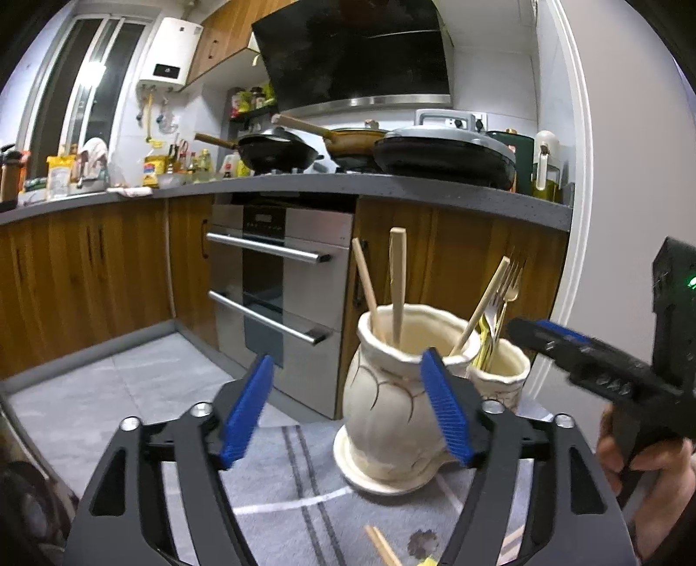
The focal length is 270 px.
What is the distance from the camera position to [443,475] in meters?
0.204

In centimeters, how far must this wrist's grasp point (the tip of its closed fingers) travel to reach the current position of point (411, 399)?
5.2

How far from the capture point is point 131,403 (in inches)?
28.35

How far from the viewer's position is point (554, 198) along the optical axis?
0.361m

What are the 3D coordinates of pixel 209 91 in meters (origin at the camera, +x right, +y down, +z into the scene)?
(-0.914, -1.294, 1.228)

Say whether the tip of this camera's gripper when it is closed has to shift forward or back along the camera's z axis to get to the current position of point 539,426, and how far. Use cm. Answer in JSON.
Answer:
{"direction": "back", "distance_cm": 6.3}

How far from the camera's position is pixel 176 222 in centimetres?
102.6

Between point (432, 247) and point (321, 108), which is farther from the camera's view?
point (321, 108)

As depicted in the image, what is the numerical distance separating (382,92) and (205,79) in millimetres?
1144

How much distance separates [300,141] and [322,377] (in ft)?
2.897

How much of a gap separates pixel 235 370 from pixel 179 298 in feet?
1.665

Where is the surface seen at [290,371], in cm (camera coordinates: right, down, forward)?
(-17.9, 26.0, 79.9)

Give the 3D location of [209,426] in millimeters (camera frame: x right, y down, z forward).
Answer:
(-44, 44, 70)

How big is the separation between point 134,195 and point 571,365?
54.87 inches

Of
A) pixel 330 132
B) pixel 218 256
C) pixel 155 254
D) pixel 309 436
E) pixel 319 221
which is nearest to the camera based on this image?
pixel 309 436

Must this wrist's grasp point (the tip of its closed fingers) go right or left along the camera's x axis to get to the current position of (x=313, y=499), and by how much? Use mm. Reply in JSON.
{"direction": "left", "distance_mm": 29}

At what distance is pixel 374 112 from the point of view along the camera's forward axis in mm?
1015

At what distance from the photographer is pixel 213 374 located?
1.029 meters

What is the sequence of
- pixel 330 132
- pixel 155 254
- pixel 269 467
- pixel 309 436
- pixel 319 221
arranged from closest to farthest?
1. pixel 269 467
2. pixel 309 436
3. pixel 319 221
4. pixel 330 132
5. pixel 155 254

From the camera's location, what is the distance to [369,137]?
69.4cm

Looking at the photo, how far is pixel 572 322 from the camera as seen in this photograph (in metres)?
0.289

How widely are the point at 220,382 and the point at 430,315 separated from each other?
1.063 m

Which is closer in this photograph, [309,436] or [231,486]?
[231,486]

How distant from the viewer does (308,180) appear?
22.63 inches

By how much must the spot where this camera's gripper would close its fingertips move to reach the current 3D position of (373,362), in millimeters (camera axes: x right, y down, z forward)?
(16, 11, 29)

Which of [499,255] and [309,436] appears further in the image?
[499,255]

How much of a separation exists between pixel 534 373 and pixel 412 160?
1.424 feet
